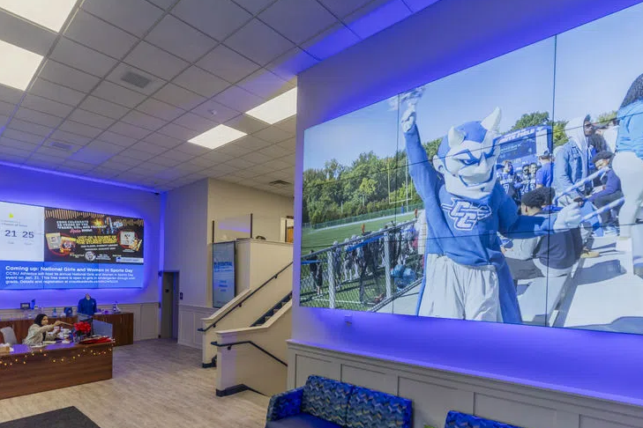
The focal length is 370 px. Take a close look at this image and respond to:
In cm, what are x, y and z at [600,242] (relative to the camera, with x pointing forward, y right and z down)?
(241, 178, 18)

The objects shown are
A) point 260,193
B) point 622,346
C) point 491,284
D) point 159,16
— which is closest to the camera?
point 622,346

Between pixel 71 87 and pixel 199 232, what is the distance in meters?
5.25

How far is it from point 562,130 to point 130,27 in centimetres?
405

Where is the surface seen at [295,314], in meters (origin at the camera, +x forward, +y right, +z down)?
(4.59, -0.32, 1.24)

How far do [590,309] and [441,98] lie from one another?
2.02 meters

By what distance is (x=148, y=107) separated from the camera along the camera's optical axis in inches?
220

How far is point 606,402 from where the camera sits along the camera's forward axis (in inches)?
91.0

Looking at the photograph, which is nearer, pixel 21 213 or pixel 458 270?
pixel 458 270

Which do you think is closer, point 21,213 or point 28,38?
point 28,38

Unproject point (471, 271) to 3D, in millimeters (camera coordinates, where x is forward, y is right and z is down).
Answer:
(3039, 1209, 467)

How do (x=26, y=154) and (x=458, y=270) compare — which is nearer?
(x=458, y=270)

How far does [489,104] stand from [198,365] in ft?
23.5

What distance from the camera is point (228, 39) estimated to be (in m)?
4.03

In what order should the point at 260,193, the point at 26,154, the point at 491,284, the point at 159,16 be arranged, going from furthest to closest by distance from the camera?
the point at 260,193, the point at 26,154, the point at 159,16, the point at 491,284

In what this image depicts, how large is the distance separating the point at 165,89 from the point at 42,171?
6208mm

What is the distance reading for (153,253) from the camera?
1101 centimetres

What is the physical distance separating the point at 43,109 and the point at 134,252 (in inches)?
222

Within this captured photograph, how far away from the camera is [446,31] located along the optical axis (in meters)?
3.46

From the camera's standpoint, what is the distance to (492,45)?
312 cm

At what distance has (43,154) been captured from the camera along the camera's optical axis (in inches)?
306

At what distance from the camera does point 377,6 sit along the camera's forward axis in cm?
363

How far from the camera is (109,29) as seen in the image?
152 inches
